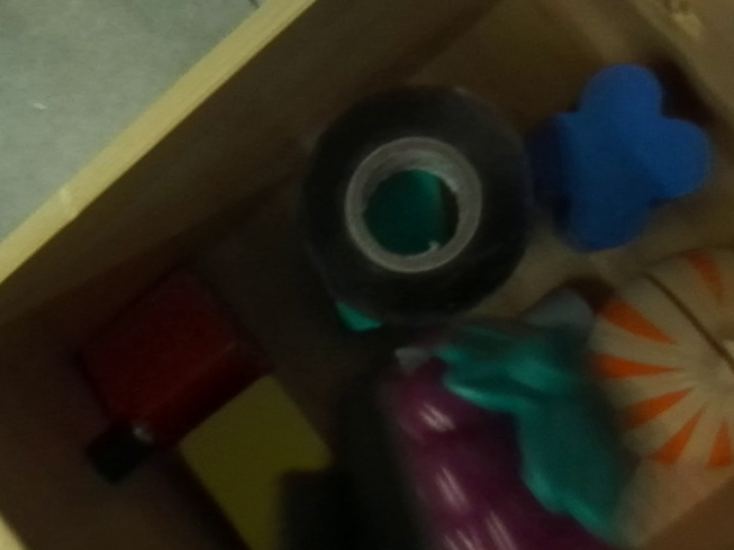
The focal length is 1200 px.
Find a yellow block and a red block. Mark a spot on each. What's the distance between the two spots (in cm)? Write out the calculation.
Yellow block: at (251, 463), depth ~ 33.4 cm
Red block: at (164, 351), depth ~ 31.6 cm
Gap in the image plane ~ 3.9 cm
Depth gap = 33.4 - 31.6 = 1.8 cm
Distance = sqrt(gap in the image plane**2 + depth gap**2) = sqrt(3.9**2 + 1.8**2) = 4.3 cm
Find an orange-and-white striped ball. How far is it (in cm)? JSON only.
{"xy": [710, 362], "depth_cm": 30.3}
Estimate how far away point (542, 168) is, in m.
0.308
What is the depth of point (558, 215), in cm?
30.8
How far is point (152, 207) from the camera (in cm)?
25.3
